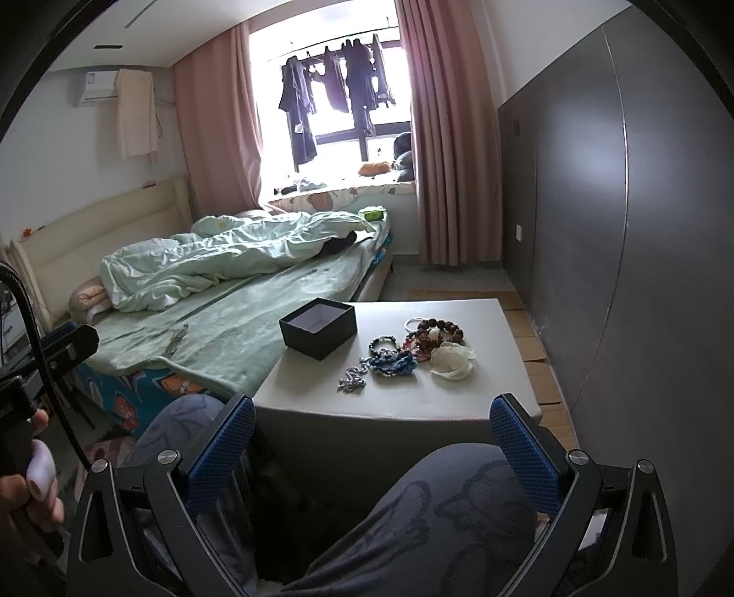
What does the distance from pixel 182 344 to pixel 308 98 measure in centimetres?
259.3

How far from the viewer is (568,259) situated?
825 mm

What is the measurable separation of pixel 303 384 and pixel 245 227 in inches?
51.24

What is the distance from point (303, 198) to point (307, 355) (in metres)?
1.88

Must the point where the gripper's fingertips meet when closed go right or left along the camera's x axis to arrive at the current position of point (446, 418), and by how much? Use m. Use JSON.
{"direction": "right", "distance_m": 0.098}

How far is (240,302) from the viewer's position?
79.1 cm

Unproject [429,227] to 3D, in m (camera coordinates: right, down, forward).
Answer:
(0.400, -0.611, 1.855)

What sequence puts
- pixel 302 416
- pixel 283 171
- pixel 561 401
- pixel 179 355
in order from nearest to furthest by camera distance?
pixel 302 416, pixel 179 355, pixel 561 401, pixel 283 171

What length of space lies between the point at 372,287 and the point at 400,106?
2.15m

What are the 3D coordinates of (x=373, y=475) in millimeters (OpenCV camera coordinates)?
(5, 265, 422)

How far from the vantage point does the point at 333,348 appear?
52.5 centimetres

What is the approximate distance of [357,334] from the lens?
57.2cm

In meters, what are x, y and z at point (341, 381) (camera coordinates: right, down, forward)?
(-0.048, 0.104, 0.444)

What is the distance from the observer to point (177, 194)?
2.06 m

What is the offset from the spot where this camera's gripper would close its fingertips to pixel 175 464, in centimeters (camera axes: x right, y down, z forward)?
(-5.8, 0.7, -7.0)

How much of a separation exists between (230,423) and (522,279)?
164.2 cm

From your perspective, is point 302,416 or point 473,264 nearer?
point 302,416

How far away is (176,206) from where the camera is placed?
209.4 centimetres

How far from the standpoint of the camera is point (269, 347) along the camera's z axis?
1.816ft

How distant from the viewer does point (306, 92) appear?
199.3cm

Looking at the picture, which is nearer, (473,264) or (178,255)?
(178,255)

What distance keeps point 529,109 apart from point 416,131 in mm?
808

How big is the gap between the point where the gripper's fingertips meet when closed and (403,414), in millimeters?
257

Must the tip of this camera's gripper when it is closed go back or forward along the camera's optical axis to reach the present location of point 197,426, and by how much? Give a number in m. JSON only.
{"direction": "forward", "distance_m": 0.173}

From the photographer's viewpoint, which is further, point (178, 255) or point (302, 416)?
point (178, 255)

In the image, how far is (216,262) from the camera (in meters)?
1.00

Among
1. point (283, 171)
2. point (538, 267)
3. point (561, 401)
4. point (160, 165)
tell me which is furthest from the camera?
point (283, 171)
